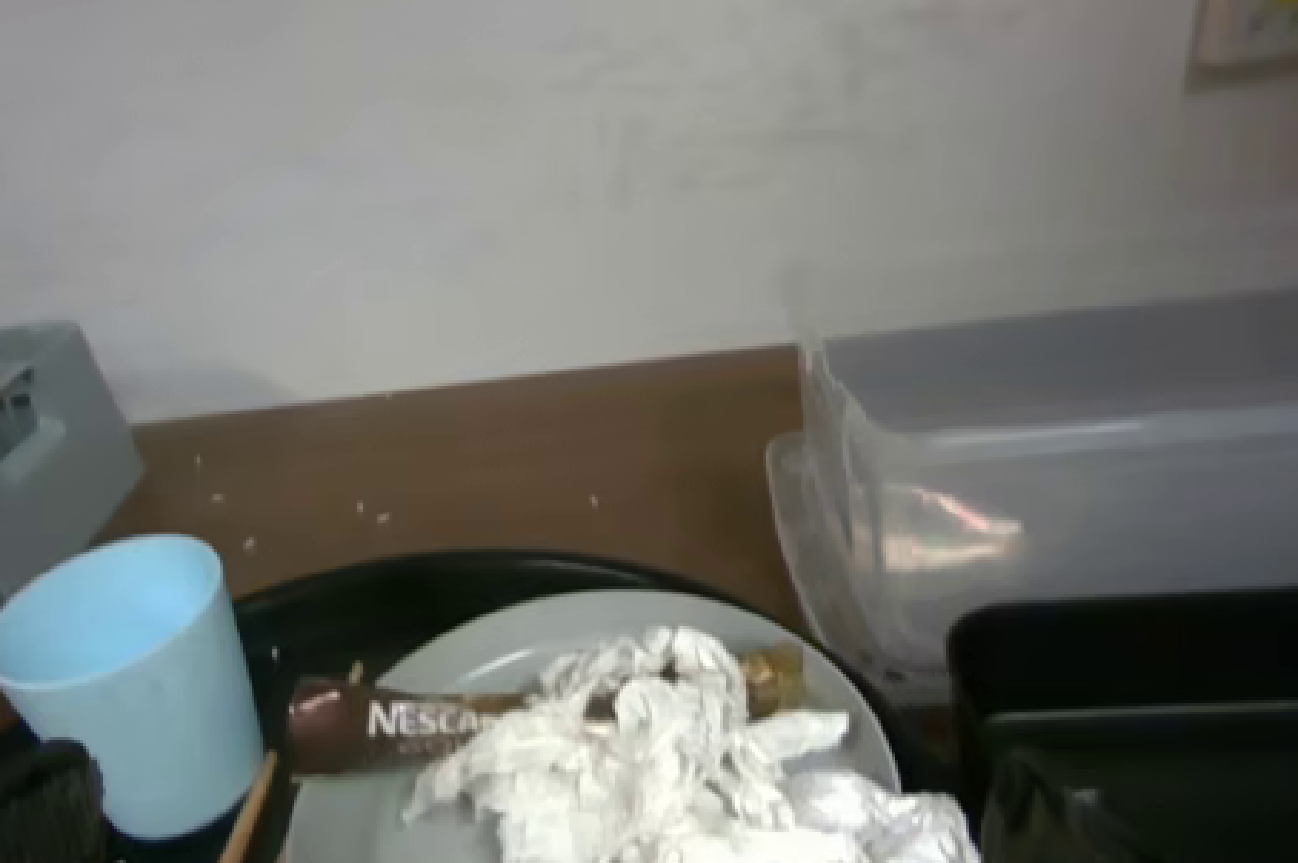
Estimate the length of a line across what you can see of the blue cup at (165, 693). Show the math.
Real span ≈ 10.3 cm
Opposite edges: (62, 564), (242, 789)
Span in pixels = sqrt((242 - 62)^2 + (789 - 564)^2) = 288 px
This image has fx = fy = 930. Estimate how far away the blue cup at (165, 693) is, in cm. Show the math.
Depth = focal length * real span / span in pixels = 930 * 10.3 / 288 = 33.3 cm
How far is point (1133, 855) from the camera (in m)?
0.07
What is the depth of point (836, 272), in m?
0.59
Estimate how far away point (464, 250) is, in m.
0.60
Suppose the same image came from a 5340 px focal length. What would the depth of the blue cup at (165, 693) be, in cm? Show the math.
Depth = focal length * real span / span in pixels = 5340 * 10.3 / 288 = 191.0 cm
